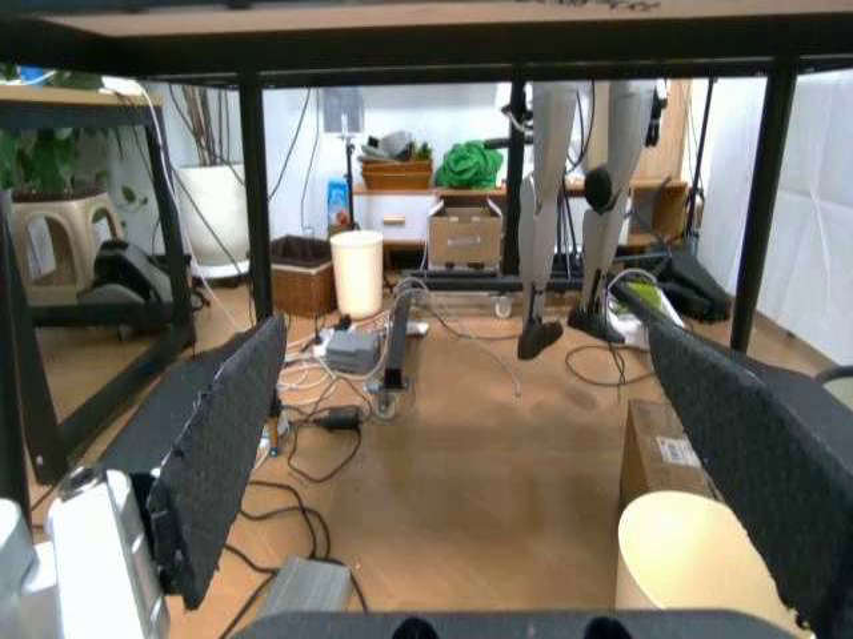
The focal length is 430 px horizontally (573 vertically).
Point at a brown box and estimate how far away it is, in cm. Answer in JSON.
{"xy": [659, 458], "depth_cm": 82.8}
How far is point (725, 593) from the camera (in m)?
0.641
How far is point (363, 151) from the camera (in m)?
2.318
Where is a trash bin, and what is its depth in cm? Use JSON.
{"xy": [356, 249], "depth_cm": 191.1}
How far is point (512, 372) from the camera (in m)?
1.580
